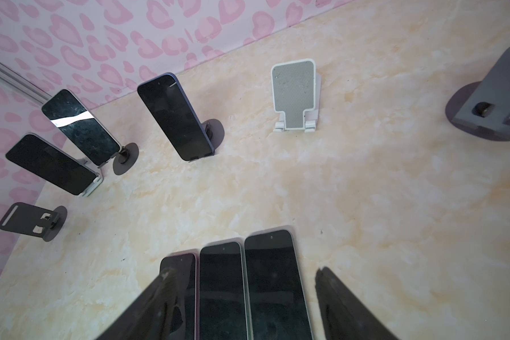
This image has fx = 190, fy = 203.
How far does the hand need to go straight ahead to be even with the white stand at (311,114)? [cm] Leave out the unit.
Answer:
26.0
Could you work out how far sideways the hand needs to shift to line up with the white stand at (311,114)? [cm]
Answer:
right: 11.6
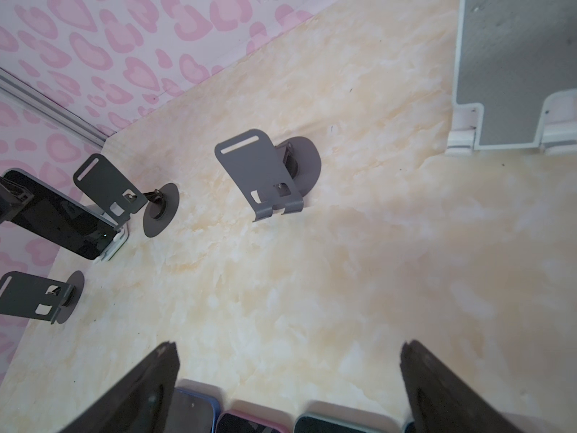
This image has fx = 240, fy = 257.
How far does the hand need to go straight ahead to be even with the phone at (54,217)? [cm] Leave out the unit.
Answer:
25.8
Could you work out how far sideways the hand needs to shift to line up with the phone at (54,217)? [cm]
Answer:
left: 33.5
